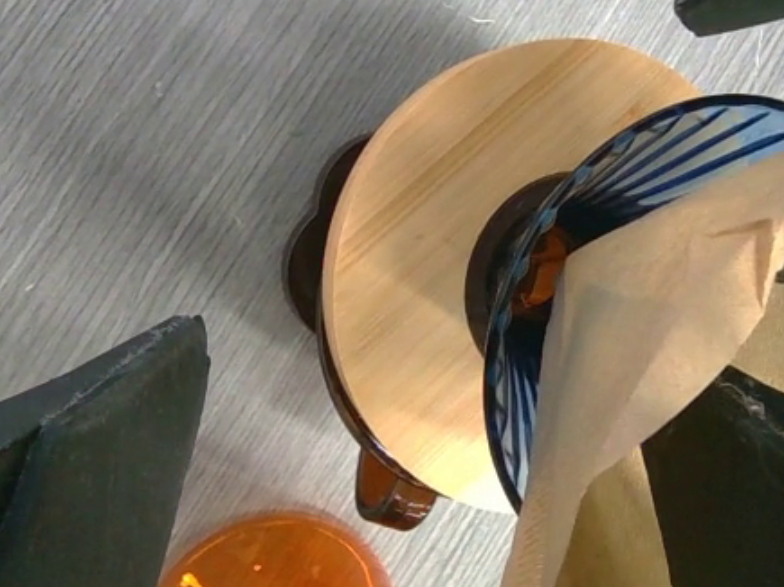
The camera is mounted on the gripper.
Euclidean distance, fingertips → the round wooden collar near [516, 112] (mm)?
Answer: Estimated at 63 mm.
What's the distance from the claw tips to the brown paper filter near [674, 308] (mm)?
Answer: About 58 mm.
